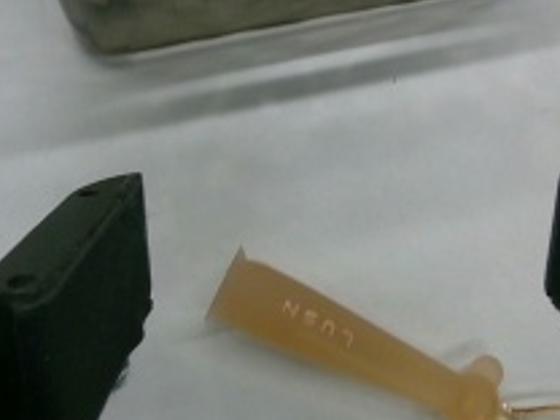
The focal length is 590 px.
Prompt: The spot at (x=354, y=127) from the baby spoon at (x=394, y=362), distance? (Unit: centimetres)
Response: 6.8 centimetres

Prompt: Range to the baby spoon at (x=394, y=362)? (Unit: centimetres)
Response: 15.7 centimetres

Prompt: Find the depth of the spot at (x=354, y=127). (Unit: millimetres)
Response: 176 millimetres

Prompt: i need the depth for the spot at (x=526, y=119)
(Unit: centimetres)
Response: 18.2 centimetres

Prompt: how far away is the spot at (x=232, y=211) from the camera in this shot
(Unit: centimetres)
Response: 16.7 centimetres

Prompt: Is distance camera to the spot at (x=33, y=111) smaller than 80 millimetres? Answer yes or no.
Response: no

